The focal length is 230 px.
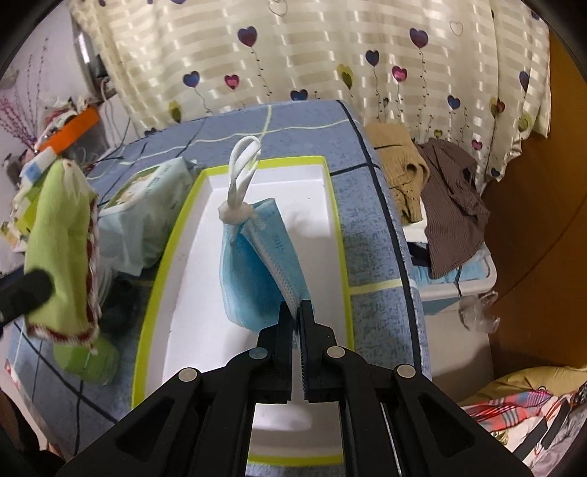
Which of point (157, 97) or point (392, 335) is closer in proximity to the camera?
point (392, 335)

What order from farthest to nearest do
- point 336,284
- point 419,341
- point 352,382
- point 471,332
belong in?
point 471,332, point 336,284, point 419,341, point 352,382

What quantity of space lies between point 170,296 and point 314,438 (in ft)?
0.554

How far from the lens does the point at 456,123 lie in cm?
50.6

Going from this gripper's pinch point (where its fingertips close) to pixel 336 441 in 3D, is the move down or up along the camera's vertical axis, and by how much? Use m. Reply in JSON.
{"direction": "down", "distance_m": 0.095}

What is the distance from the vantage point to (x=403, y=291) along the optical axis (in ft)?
0.537

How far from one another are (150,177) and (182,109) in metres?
0.429

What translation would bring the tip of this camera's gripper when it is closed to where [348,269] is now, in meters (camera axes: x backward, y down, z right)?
(-0.061, -0.019, 0.047)

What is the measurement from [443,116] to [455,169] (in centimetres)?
18.2

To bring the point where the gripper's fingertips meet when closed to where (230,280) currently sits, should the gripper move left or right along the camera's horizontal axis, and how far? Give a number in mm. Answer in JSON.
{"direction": "left", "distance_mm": 32}

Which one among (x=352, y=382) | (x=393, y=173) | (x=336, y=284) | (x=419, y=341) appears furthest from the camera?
(x=393, y=173)

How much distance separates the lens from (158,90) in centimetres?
43.8

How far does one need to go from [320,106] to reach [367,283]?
16.75 inches

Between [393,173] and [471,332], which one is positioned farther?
[471,332]

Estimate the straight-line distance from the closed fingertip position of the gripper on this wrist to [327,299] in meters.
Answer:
0.055

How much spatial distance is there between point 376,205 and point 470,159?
2.178 ft

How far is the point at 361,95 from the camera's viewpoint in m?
0.476

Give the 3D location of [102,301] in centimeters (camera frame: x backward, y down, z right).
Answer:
(-14.1, 4.6, -16.7)

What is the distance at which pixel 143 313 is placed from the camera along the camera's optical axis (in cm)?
18.5

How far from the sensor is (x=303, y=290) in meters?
0.119

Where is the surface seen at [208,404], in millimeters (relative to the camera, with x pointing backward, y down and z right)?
(-60, 53, -28)

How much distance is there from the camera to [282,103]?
469 millimetres

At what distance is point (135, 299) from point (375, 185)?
293 millimetres

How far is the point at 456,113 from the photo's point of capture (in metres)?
0.477

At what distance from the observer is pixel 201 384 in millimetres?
61

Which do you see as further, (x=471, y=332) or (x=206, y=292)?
(x=471, y=332)

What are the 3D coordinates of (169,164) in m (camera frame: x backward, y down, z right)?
(-0.236, -0.105, -0.153)
